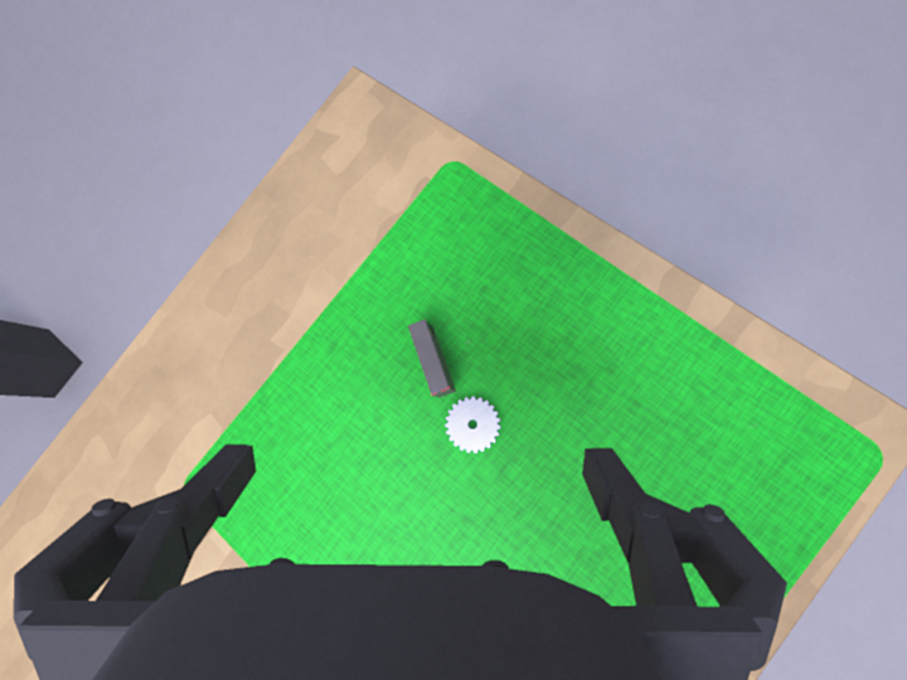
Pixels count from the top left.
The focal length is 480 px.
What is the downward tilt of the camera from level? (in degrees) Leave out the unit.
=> 77
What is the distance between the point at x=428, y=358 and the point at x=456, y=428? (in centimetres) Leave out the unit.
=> 6
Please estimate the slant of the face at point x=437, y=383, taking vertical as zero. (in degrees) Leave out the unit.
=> 89
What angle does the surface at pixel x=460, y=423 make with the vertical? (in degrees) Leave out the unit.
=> 89
